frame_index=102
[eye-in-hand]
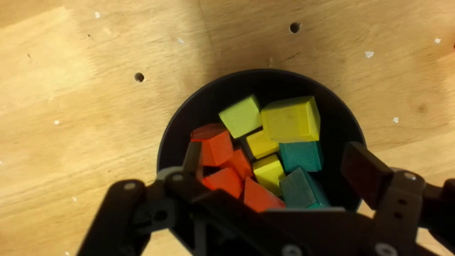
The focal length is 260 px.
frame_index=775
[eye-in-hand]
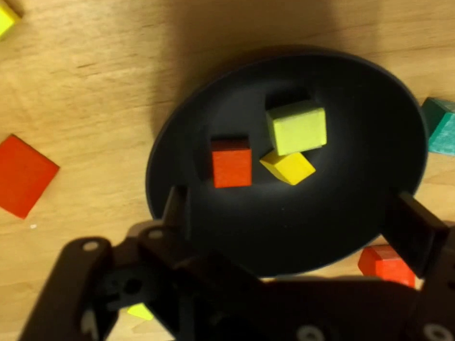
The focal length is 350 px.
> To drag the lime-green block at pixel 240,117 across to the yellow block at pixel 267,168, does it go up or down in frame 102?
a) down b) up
a
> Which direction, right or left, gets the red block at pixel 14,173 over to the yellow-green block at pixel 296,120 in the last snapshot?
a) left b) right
b
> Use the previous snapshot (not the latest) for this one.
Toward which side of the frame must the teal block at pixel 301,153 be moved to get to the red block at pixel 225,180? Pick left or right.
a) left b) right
a
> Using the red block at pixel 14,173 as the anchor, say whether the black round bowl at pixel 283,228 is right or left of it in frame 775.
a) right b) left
a
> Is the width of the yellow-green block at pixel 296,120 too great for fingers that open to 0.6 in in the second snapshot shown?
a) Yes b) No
a
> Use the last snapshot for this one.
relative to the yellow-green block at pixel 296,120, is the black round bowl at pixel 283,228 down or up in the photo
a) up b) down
b
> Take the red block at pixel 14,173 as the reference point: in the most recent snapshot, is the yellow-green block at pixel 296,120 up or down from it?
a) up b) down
a
